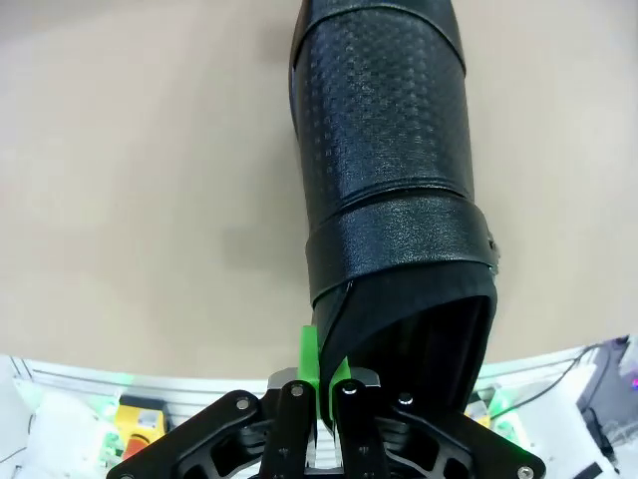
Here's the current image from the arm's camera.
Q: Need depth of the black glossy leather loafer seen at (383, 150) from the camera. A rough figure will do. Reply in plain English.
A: The black glossy leather loafer seen at (383, 150) appears at a camera distance of 11 cm.
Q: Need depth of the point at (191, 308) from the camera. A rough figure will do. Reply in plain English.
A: The point at (191, 308) appears at a camera distance of 24 cm.
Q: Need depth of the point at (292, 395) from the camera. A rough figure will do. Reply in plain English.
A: The point at (292, 395) appears at a camera distance of 10 cm.
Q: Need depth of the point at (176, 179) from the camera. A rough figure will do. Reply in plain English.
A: The point at (176, 179) appears at a camera distance of 20 cm.
